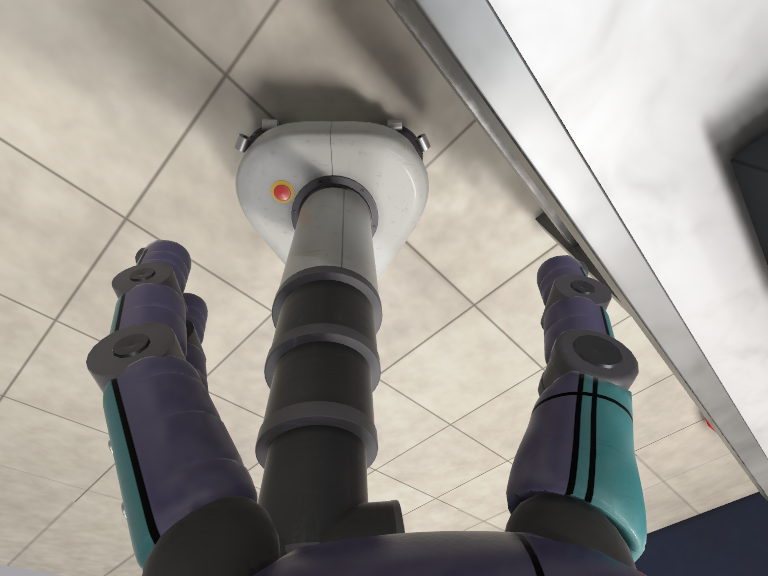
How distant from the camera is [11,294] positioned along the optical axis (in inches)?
44.26

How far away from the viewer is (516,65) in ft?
0.552

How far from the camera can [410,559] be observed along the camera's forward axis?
32 millimetres

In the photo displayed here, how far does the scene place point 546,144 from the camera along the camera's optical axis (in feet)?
0.624

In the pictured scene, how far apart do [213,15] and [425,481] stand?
2.126 metres

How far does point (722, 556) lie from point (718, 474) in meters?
0.642

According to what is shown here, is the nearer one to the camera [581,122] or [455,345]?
[581,122]

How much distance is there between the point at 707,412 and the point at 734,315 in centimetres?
10.1

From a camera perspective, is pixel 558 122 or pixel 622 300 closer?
pixel 558 122

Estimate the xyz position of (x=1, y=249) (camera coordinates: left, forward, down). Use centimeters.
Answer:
(110.1, 103.9, -11.1)

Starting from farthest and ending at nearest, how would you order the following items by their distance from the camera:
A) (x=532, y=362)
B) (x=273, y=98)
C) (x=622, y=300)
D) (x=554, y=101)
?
(x=532, y=362)
(x=273, y=98)
(x=622, y=300)
(x=554, y=101)

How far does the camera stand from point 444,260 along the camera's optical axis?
46.44 inches

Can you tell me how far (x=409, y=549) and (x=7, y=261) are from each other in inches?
59.69

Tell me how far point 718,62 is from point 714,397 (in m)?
0.289

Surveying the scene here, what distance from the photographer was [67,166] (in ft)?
3.043

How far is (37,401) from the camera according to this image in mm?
1397

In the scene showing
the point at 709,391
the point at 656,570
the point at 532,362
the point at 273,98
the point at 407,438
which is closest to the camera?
the point at 709,391

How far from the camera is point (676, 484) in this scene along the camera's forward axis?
7.369ft

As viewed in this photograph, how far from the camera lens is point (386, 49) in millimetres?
839

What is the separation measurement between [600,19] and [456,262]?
1.011 metres

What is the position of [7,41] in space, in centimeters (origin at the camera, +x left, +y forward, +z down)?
(81.0, 77.7, -53.0)

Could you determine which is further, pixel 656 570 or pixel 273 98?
pixel 656 570

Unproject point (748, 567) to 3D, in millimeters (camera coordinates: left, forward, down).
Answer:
(-2277, 2254, 1746)
